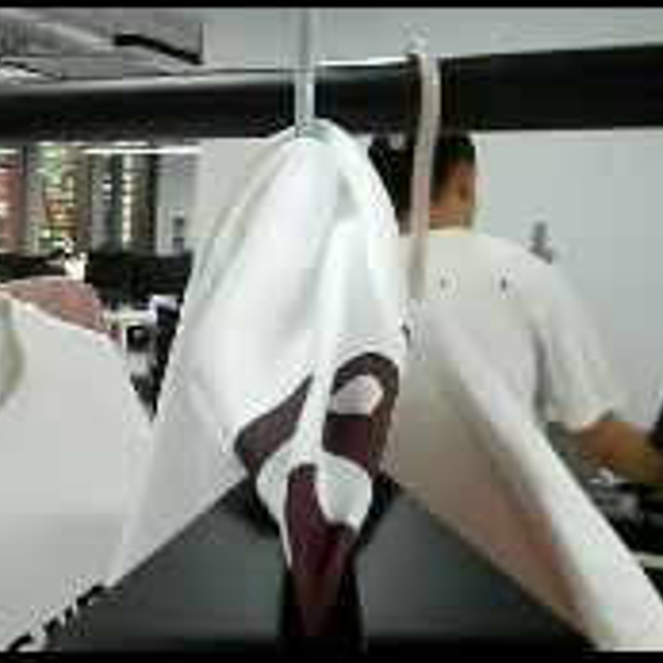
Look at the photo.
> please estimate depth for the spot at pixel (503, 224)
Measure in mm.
4924
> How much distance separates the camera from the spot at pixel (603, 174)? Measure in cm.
483.8
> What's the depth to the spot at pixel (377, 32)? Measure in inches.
193.2
